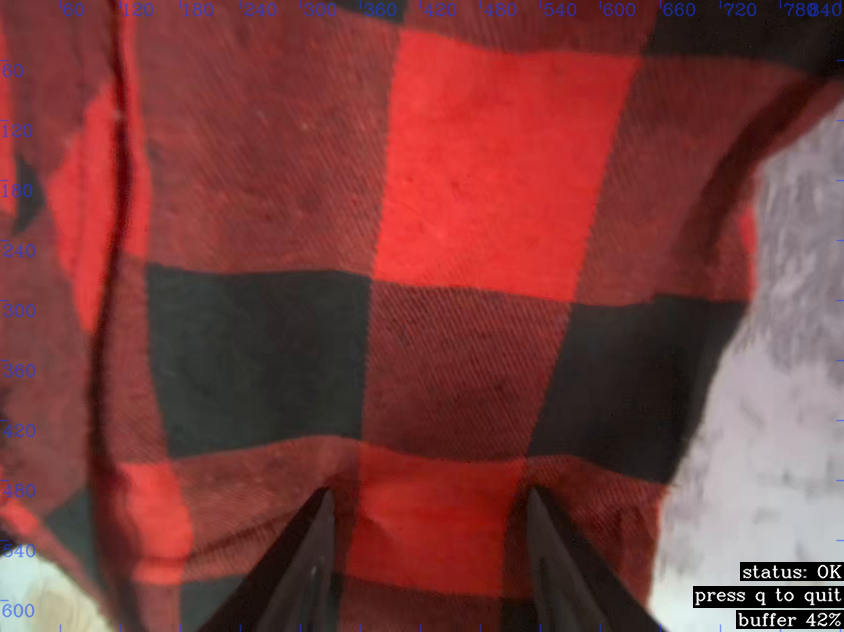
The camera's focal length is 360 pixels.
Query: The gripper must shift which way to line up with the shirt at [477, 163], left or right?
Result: right
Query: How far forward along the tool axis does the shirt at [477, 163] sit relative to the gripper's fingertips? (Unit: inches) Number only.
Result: 0.9
